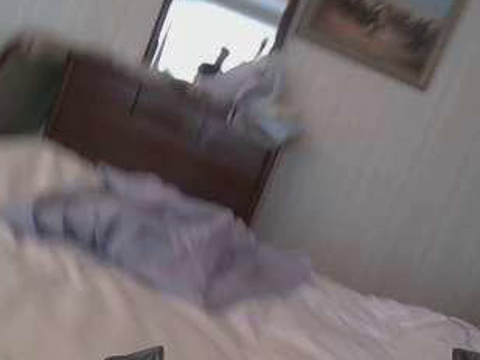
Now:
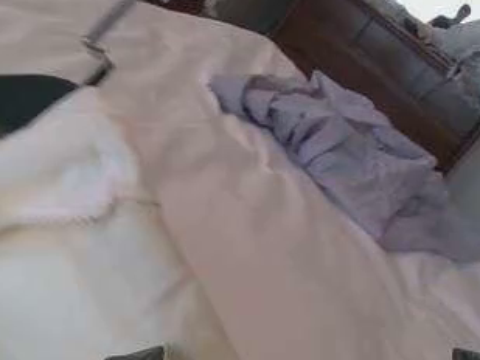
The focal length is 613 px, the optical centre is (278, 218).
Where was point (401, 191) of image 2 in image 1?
[211, 253]
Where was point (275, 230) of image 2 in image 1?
[103, 339]
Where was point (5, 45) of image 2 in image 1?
out of view
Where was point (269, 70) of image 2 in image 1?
[53, 178]
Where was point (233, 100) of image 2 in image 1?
[26, 221]
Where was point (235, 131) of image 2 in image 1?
[37, 253]
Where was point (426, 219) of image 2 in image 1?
[241, 268]
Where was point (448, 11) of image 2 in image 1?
[209, 57]
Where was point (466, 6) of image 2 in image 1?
[224, 49]
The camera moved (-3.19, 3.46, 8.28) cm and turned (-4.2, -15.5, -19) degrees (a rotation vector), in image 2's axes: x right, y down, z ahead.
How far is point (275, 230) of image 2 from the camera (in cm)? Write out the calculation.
Same point in image 1: (103, 339)
Lens distortion: small
With the camera's turn undone = (103, 339) rotated by (4.2, 15.5, 19) degrees = (251, 256)
Shift in y = 256 - 230 = 26 px
Pixels from centre = 256 - 218 = 38 px
Depth = (focal length · move down - pixels from centre · move ahead) / shift = (613 · 3.46 - 38 · 8.28) / 26 = (2120.98 - 314.64) / 26 = 1806.34 / 26 = 69.5 cm
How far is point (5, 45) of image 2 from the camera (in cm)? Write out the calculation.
Same point in image 1: out of view, so can't triangulate
Depth ≈ 61.2 cm
